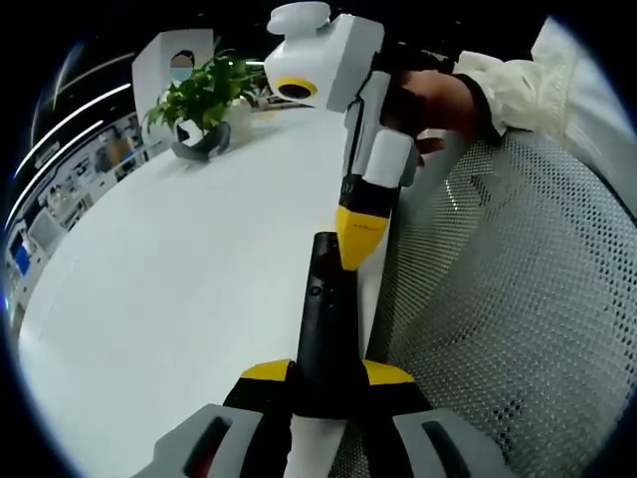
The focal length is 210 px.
From where the picture was taken, pixel (x=367, y=312) is about 148 millimeters away.
The depth gap between pixel (x=179, y=335) and the farther pixel (x=189, y=166) is 298 millimeters.
From the viewpoint of this photo, pixel (x=228, y=364) is 121 millimeters away.
In this image, the depth of pixel (x=206, y=221) is roughly 242 millimeters.
Of pixel (x=323, y=99) and pixel (x=245, y=377), the one farther from the camera is pixel (x=323, y=99).
Measured in 3D, the distance from pixel (x=228, y=364) to pixel (x=367, y=312) is 108 millimeters.
